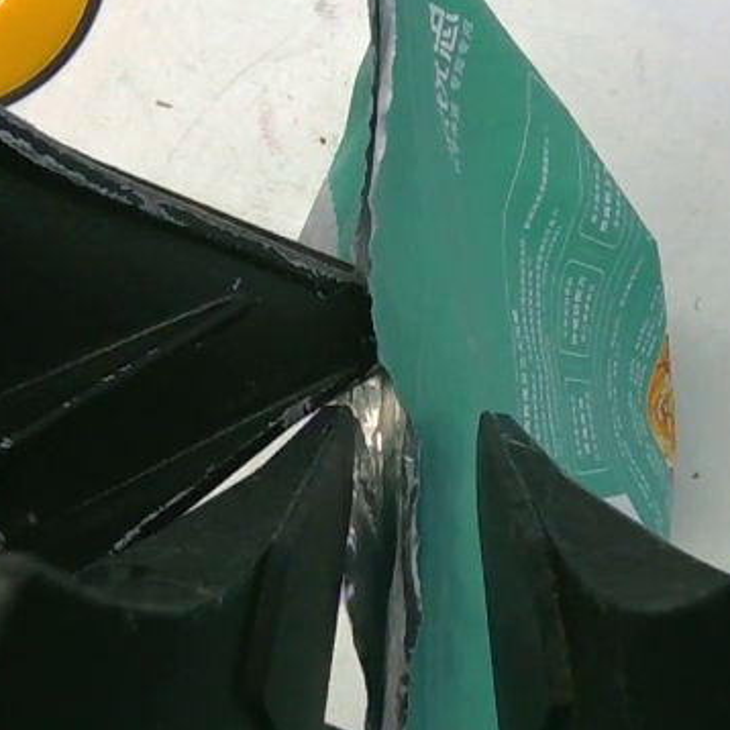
From the fingertips, the distance to the green pouch near <508, 259> comes to 0.056 m.
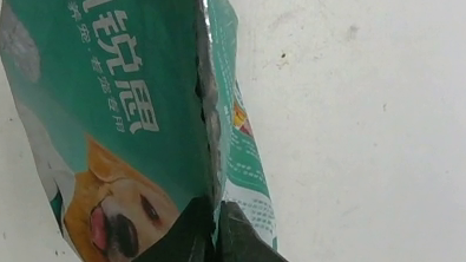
From the fingertips, the distance to the teal pouch near <119, 64> comes to 0.058 m.
